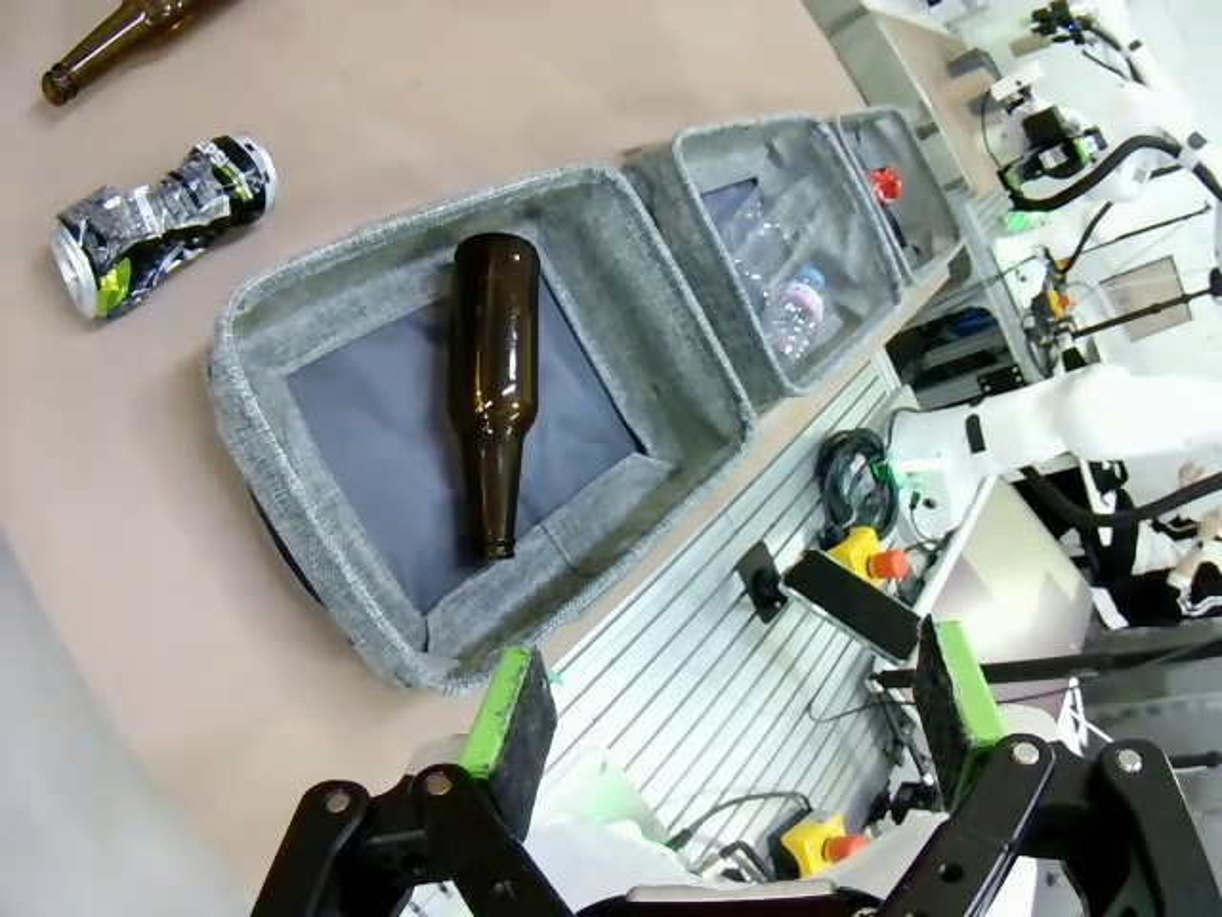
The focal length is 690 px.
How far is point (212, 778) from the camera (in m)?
0.293
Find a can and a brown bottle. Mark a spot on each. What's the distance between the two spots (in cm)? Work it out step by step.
Can: pixel (121, 239), depth ≈ 27.4 cm
Brown bottle: pixel (493, 310), depth ≈ 39.8 cm
Offset across the image ≈ 18.0 cm
Depth offset = 39.8 − 27.4 = 12.4 cm
Straight-line distance = √(offset across the image² + depth offset²) = √(18.0² + 12.4²) = 21.9 cm
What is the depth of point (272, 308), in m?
0.326
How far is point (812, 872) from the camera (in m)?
0.660
